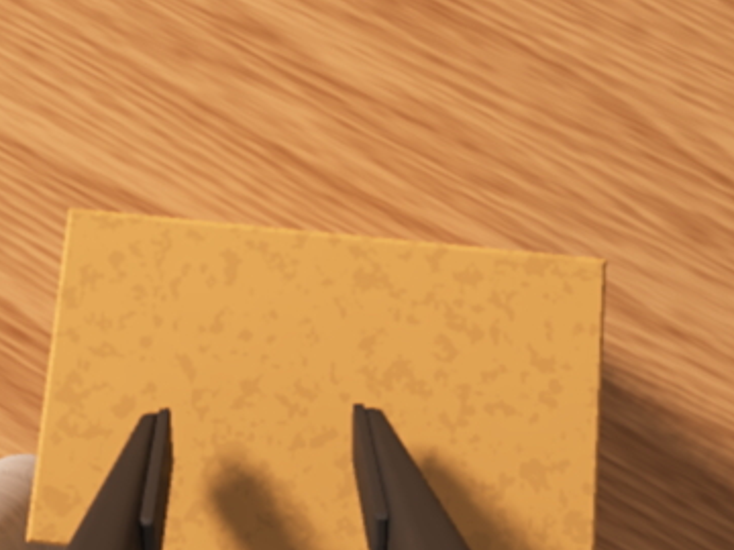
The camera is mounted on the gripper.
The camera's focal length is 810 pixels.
[request] What do the fingertips have to move, sideways, up/down and forward/back, to reach the box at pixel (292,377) (centimeters)? Format: JSON Count right and down and forward as positive.
[reply] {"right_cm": 0.5, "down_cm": -0.3, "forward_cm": 1.0}
[request] Looking at this frame, how far are the fingertips from the spot at pixel (294,139) (centimeters)? Format: JSON
[reply] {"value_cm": 10.2}
[request] Would lining up on the spot at pixel (98,284) mean heading right? Format: JSON
[reply] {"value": false}
[request] Along the approach axis only, how far from the fingertips to the spot at pixel (98,284) (centimeters)? Format: JSON
[reply] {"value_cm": 1.7}
